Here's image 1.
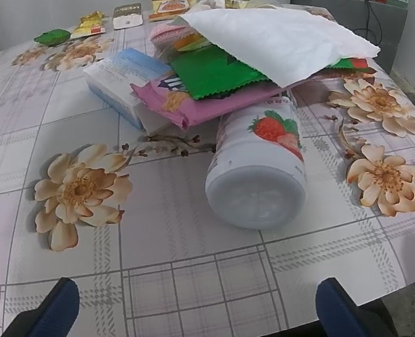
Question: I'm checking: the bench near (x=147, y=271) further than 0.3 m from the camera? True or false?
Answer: false

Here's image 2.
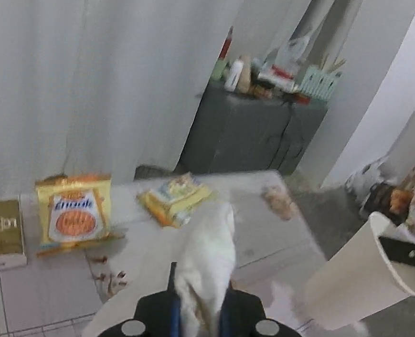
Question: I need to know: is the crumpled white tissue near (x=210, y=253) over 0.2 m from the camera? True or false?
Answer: false

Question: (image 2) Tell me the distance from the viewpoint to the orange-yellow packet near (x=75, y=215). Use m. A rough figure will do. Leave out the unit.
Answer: 0.27

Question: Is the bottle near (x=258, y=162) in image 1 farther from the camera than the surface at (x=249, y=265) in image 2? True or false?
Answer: false

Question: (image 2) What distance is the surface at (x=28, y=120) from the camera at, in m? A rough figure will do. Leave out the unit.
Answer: 0.73

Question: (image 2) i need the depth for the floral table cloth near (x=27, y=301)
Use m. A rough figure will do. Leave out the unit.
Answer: 0.20

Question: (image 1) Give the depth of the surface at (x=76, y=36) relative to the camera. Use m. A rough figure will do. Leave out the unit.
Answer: 0.48

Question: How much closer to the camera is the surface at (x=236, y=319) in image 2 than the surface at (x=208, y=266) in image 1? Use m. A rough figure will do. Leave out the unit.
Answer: 0.11

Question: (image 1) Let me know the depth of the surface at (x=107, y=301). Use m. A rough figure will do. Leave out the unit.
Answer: 0.17

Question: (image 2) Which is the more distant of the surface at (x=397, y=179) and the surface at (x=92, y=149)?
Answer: surface at (x=397, y=179)

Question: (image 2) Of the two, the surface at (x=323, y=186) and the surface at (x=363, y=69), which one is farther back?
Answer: surface at (x=323, y=186)

